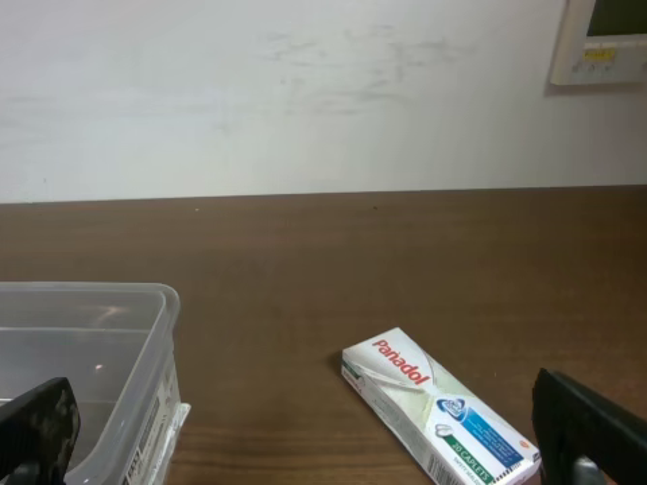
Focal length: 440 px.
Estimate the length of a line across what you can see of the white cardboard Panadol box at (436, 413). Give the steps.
Physical size ≈ 5.1 cm
Edge pixels: (407, 448), (461, 386)
Apparent size = √((461 - 407)² + (448 - 386)²) = 82 px
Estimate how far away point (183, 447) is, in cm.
27.8
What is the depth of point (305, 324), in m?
0.379
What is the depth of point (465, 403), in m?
0.260
